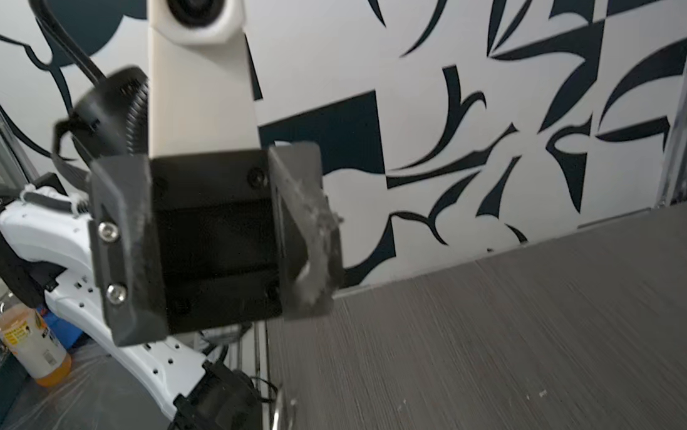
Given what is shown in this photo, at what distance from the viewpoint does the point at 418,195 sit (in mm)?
758

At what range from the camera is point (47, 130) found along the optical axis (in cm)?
57.0

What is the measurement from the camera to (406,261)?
82.1cm

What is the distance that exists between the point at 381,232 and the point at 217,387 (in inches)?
16.63

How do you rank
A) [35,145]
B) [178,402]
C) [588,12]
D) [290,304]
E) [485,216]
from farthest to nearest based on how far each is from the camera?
[485,216]
[588,12]
[35,145]
[178,402]
[290,304]

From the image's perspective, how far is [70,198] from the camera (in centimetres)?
39.1

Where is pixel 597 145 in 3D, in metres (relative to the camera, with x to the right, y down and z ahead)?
(0.405, -0.104, 0.780)

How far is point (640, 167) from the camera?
814mm

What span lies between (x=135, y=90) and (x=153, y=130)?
7.2 cm

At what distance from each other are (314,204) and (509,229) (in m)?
0.750

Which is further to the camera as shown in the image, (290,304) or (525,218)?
(525,218)

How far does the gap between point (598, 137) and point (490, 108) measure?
20.0 cm

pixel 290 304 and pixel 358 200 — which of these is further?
pixel 358 200

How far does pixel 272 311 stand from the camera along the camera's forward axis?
0.565 feet

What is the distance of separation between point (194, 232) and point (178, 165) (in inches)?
1.03

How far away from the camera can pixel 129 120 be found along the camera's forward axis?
21.8 centimetres

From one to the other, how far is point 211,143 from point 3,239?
1.171 ft

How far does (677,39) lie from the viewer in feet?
2.360

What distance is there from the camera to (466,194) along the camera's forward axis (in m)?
0.775

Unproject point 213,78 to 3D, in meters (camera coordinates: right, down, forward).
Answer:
(-0.054, -0.052, 0.169)

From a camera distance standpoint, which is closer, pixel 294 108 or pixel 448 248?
pixel 294 108

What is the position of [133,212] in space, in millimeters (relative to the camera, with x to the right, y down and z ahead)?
(-71, -1, 132)

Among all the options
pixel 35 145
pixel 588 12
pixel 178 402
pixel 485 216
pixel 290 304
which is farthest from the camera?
pixel 485 216
